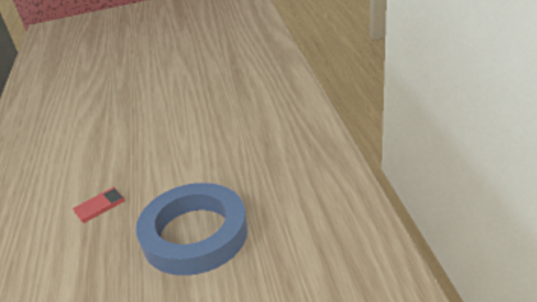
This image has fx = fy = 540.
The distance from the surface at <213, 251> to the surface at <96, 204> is 185 mm.
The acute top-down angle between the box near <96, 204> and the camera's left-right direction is 39 deg.
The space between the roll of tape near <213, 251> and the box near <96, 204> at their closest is 54 mm.
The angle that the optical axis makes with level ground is 35 deg.
